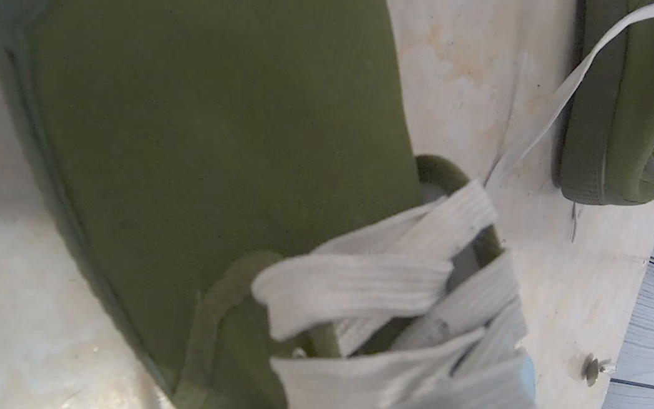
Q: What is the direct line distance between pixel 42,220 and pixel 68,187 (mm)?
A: 13 millimeters.
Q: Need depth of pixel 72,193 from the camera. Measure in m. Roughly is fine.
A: 0.10 meters.
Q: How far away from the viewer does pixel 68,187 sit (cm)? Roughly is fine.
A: 10 centimeters.
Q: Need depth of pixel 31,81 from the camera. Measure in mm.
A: 93 millimeters.
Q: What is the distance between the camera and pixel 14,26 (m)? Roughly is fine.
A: 0.09 meters.
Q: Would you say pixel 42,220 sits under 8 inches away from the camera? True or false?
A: True.
